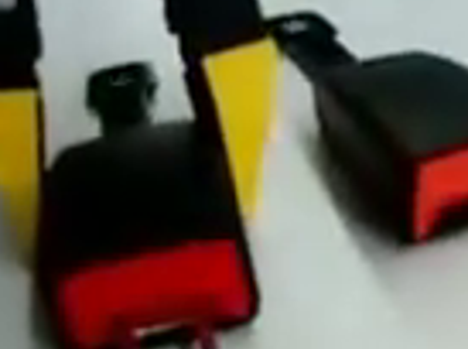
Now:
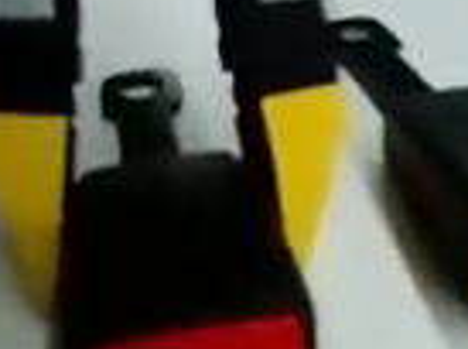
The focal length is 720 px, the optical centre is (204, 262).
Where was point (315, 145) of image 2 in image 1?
[253, 97]
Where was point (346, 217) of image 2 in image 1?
[282, 176]
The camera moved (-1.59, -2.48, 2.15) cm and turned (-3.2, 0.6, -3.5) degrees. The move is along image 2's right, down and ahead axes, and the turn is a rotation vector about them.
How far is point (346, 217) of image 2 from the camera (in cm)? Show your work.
In image 1: (282, 176)
Lens distortion: small
Without the rotation = (282, 176) rotated by (3.2, -0.6, 3.5) degrees = (281, 140)
Shift in y = 140 - 217 = -77 px
Pixels from centre = 140 - 262 = -122 px
Depth = (focal length × move down - pixels from centre × move ahead) / shift = (720 × (-2.48) - (-122) × 2.15) / (-77) = (-1785.6 - (-262.3)) / (-77) = -1523.3 / (-77) = 19.8 cm
